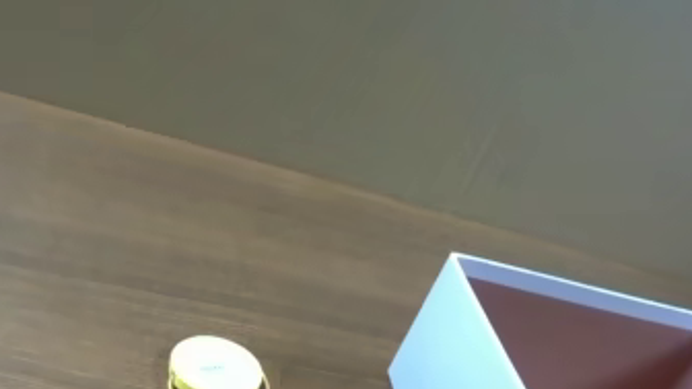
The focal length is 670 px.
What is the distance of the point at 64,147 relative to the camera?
0.507 metres

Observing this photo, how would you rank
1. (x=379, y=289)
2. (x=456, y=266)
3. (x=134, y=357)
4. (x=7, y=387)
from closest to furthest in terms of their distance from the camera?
(x=7, y=387), (x=134, y=357), (x=456, y=266), (x=379, y=289)

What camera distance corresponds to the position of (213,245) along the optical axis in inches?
18.16

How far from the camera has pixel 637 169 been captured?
0.670 metres

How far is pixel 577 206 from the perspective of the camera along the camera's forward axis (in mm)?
681

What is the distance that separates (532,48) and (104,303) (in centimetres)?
42.0

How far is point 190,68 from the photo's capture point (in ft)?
1.861

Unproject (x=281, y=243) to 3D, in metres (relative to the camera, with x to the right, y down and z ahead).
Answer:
(-0.050, 0.037, 0.496)

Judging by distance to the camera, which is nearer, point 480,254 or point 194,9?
point 194,9

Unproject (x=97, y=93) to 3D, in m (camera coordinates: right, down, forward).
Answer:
(-0.216, -0.088, 0.565)

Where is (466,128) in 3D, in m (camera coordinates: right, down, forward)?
(0.106, -0.058, 0.628)

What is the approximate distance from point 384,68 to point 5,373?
0.402 metres

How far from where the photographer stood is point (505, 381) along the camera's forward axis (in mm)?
301

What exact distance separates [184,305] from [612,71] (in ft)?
1.426

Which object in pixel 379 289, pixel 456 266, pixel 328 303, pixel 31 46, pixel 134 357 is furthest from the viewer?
pixel 31 46

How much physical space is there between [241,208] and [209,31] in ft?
0.505

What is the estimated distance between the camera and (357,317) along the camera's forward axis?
17.61 inches

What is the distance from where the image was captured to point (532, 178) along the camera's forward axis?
66.0cm

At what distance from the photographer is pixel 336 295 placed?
463 millimetres

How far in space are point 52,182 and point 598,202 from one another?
504 millimetres

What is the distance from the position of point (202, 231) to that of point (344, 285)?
109 millimetres

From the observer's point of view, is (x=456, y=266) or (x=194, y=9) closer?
(x=456, y=266)

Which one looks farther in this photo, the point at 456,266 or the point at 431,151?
the point at 431,151
